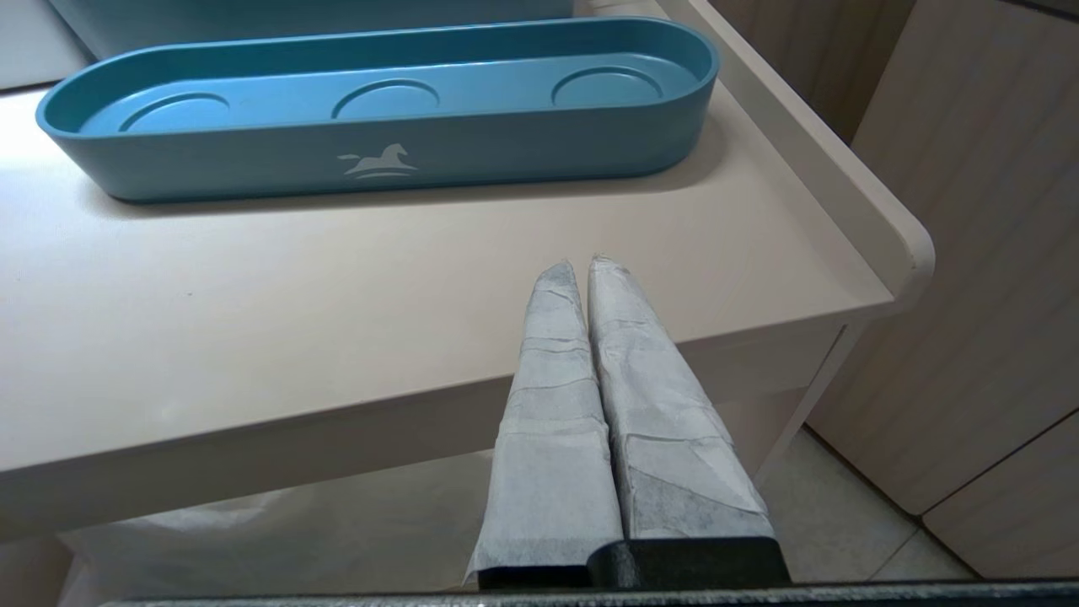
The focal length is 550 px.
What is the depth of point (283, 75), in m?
0.36
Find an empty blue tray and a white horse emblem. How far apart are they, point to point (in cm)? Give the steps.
Empty blue tray: at (254, 160), depth ≈ 29.9 cm
White horse emblem: at (378, 165), depth ≈ 30.1 cm
Offset across the image ≈ 6.9 cm
Depth offset = 30.1 − 29.9 = 0.2 cm
Distance = √(offset across the image² + depth offset²) = √(6.9² + 0.2²) = 6.9 cm
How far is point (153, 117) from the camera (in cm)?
33.7
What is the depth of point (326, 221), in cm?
30.4
